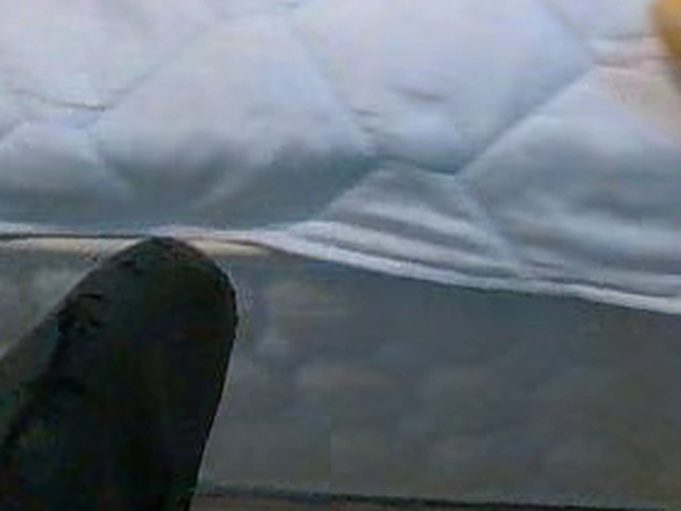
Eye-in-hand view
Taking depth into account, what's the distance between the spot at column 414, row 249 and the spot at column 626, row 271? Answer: That's roughly 9.2 cm.
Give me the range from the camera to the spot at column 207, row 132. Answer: 45.4 cm, roughly.
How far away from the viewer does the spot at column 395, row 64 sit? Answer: Maybe 43.7 cm.
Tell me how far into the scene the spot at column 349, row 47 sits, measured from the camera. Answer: It's roughly 44.8 cm from the lens.
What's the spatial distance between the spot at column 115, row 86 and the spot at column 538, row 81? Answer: Roughly 19.7 cm in a straight line.
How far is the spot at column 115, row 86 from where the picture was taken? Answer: It's roughly 47.6 cm from the lens.
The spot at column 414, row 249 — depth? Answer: Roughly 43.6 cm.
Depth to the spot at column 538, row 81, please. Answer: That's 41.6 cm.
